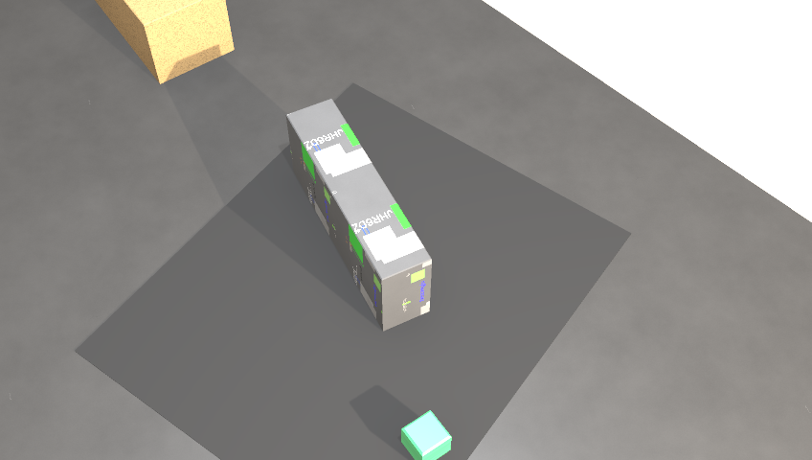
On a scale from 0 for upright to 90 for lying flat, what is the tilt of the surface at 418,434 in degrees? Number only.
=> 90
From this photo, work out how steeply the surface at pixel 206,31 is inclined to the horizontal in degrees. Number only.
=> 90
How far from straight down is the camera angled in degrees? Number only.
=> 36
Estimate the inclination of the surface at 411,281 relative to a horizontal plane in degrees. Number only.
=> 90
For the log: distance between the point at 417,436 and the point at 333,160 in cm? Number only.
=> 22.8
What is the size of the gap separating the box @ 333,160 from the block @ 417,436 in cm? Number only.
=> 8.7
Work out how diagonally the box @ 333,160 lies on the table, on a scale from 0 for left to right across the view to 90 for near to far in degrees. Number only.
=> 63
